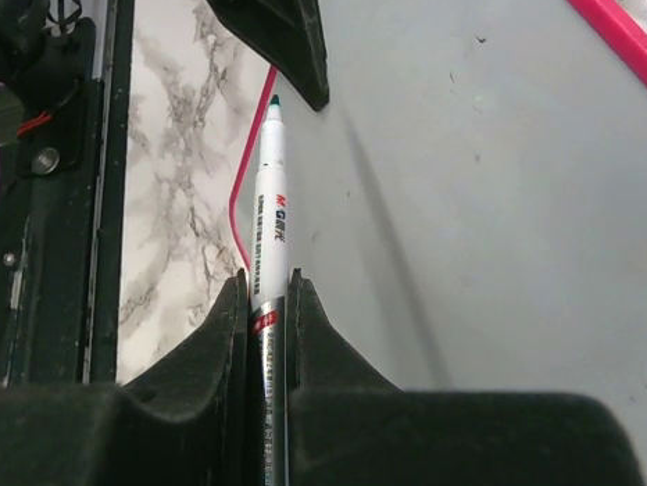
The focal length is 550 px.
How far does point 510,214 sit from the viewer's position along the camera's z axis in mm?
163

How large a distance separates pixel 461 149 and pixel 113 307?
36.3 cm

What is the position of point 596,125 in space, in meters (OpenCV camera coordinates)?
(0.066, -0.029, 0.134)

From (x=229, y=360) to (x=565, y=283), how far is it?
0.10 m

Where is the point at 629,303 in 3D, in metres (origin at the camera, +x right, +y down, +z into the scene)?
(0.075, 0.015, 0.137)

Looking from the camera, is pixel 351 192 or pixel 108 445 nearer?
pixel 108 445

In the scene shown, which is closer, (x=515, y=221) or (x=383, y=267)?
(x=515, y=221)

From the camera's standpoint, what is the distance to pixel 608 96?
0.13 metres

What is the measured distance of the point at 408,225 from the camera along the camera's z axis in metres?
0.21

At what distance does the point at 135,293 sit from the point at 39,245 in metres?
0.12

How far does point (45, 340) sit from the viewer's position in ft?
1.47

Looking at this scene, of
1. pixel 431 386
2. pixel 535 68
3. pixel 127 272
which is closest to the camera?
pixel 535 68

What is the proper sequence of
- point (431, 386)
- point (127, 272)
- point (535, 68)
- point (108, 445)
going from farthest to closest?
1. point (127, 272)
2. point (431, 386)
3. point (535, 68)
4. point (108, 445)

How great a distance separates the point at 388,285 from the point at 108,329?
0.30m

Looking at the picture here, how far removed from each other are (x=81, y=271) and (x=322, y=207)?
292 mm

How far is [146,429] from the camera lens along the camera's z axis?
0.04 m

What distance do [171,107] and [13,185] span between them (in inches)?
6.87

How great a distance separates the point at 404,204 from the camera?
20.9 centimetres

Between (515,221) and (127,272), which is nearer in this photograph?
(515,221)

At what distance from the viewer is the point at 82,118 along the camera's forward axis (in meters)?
0.53

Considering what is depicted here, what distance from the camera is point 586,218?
0.14m

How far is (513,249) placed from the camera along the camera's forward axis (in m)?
0.17

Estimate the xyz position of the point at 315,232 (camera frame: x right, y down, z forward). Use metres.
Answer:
(-0.004, -0.006, 0.284)
